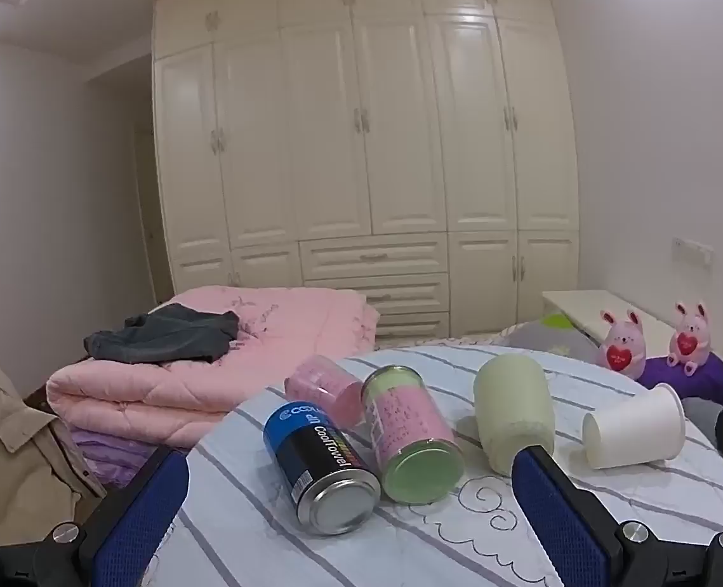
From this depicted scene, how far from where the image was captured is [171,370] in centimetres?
91.7

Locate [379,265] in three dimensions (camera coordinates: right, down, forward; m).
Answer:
(0.094, -0.148, 2.072)

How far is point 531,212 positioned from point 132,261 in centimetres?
330.9

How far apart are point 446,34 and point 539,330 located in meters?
1.611

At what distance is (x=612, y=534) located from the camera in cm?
5.9

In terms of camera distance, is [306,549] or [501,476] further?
[501,476]

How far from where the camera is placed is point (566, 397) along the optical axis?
1.310 ft

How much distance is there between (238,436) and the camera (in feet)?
1.244

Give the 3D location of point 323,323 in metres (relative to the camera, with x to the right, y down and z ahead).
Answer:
(-0.124, 0.099, 1.271)

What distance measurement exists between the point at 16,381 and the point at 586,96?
12.542 feet

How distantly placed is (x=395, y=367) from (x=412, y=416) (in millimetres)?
90

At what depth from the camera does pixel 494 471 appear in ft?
0.965

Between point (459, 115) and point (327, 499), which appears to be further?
point (459, 115)

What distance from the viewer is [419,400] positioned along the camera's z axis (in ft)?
1.039

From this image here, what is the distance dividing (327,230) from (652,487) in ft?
6.319

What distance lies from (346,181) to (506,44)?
122.2 centimetres

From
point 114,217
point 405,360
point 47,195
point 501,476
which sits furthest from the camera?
point 114,217

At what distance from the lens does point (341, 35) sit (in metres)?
1.782

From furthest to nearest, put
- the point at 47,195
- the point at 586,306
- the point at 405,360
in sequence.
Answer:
1. the point at 47,195
2. the point at 586,306
3. the point at 405,360

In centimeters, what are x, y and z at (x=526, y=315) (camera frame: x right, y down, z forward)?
(93.9, 11.0, 209.0)

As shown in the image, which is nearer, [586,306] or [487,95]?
[586,306]

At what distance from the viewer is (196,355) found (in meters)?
0.965

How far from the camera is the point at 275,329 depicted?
3.922 feet
